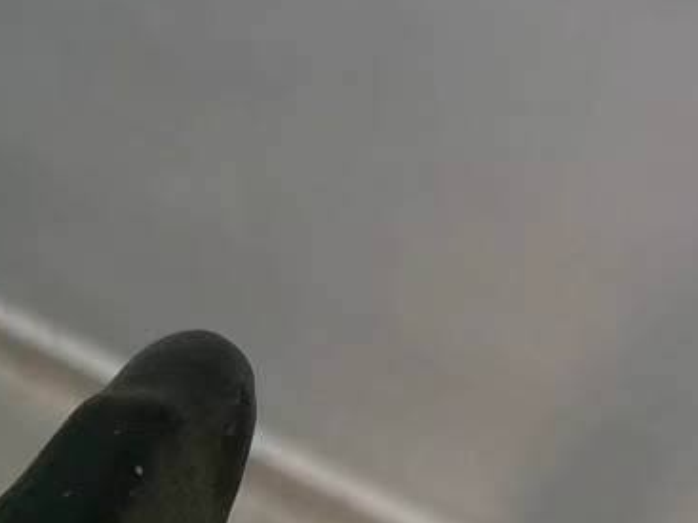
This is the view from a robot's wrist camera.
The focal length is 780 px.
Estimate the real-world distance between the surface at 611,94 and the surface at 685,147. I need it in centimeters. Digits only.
4.2

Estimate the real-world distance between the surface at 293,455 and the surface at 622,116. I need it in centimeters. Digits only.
52.1

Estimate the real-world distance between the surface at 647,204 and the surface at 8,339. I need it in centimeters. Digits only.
72.2

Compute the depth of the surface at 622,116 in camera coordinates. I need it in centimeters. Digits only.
34.5

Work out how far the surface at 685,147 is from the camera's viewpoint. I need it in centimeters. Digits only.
34.0

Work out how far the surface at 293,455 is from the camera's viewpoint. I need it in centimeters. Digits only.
76.2

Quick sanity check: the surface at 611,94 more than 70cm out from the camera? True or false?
false

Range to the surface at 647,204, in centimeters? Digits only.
37.1

